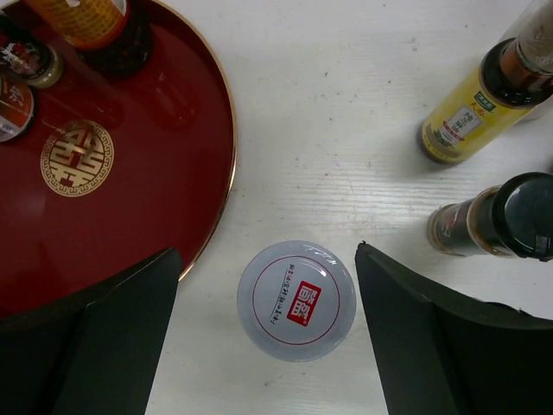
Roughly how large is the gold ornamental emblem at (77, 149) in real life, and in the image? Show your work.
Actual size ≈ 6.9 cm
Edge pixels: (77, 121), (77, 196)
Apparent size = 196 − 121 = 75 px
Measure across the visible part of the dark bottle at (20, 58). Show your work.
Actual size ≈ 3.4 cm
Edge pixels: (11, 72), (35, 39)
Apparent size = √((35 − 11)² + (72 − 39)²) = 41 px
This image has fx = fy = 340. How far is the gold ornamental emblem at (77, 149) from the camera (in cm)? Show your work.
Depth = focal length × actual size ÷ apparent size = 340 × 6.9 ÷ 75 = 31.3 cm
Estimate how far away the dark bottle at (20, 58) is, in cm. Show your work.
Depth = focal length × actual size ÷ apparent size = 340 × 3.4 ÷ 41 = 28.2 cm
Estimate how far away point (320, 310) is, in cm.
16.9
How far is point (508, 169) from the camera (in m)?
0.260
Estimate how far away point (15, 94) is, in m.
0.284
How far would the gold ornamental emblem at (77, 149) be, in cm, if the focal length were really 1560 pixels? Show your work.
Depth = focal length × actual size ÷ apparent size = 1560 × 6.9 ÷ 75 = 143.5 cm
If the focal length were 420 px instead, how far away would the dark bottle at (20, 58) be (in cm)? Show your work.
Depth = focal length × actual size ÷ apparent size = 420 × 3.4 ÷ 41 = 34.8 cm
